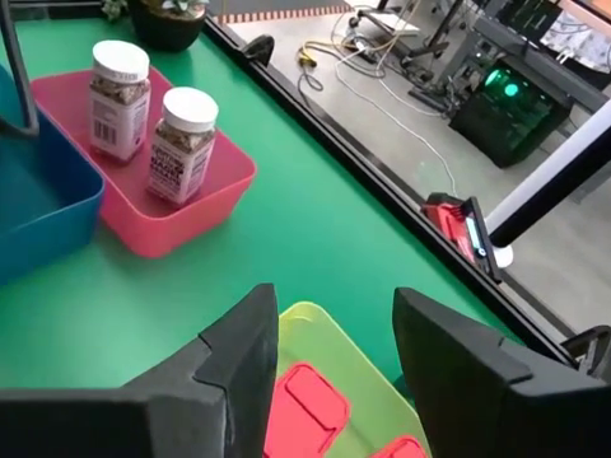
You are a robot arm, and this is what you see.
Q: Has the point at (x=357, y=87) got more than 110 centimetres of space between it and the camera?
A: yep
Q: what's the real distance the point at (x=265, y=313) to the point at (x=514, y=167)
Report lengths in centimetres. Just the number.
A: 294.7
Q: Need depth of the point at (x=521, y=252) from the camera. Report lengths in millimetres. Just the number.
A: 2067
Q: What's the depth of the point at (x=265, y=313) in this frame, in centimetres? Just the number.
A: 8.7
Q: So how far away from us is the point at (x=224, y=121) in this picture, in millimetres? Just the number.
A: 523
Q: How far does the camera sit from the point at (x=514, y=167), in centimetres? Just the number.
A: 267.2
